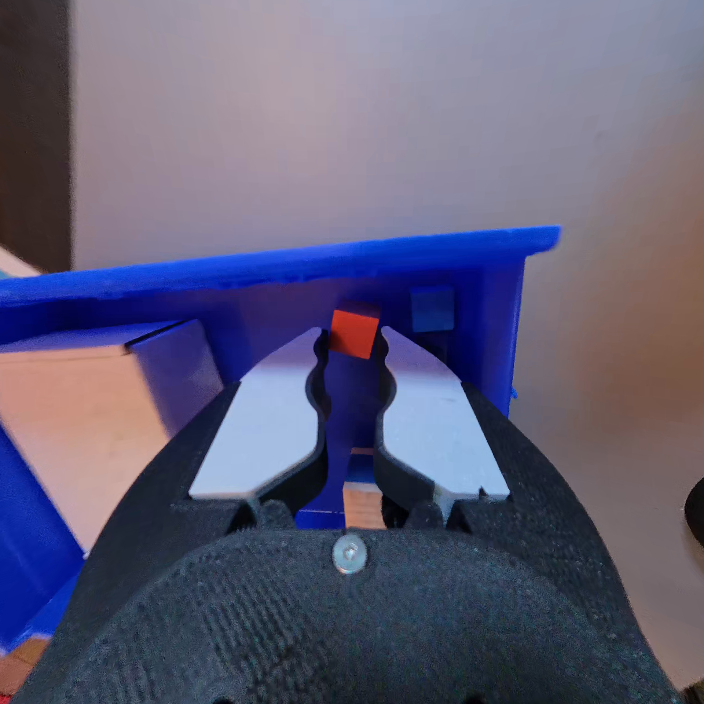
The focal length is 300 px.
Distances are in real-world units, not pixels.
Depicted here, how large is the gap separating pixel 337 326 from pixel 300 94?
11.2 cm

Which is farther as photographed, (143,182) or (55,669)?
(143,182)

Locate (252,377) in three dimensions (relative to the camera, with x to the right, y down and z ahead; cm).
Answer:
(-3.2, 0.8, 9.5)

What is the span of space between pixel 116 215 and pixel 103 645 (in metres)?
0.209

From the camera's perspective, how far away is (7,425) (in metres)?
0.172

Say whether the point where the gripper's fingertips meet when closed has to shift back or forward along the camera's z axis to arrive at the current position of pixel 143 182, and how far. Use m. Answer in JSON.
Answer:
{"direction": "forward", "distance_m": 0.021}

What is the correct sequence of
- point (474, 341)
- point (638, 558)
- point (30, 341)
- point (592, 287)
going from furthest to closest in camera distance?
point (638, 558), point (30, 341), point (592, 287), point (474, 341)

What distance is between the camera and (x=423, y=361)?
0.104 m

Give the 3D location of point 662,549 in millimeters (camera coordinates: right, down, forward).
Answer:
(213, 135, 203)

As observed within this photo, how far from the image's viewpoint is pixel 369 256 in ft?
0.220

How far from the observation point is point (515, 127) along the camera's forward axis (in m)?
0.132

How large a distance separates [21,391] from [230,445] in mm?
172

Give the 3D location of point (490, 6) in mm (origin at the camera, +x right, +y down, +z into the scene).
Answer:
(56, -139, 119)

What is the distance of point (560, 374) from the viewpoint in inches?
6.72

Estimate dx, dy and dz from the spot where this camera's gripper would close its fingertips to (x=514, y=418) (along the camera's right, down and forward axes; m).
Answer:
(0.102, 0.051, 0.041)

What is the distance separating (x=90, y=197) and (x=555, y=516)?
0.839ft

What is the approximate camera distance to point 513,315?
115mm

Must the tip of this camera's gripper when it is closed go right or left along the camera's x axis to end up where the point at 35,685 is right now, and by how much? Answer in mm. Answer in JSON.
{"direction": "left", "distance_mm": 43}

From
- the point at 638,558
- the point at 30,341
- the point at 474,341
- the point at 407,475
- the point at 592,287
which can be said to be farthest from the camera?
the point at 638,558

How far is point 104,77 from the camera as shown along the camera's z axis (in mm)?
148

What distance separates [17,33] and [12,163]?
0.063m

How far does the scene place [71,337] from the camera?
175mm

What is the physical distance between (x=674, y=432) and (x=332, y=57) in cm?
27.0

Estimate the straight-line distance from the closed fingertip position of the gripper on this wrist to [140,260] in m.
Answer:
0.145

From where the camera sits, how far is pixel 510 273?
0.110 meters

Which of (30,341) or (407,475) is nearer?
(407,475)

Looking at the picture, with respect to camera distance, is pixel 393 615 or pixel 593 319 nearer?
pixel 393 615
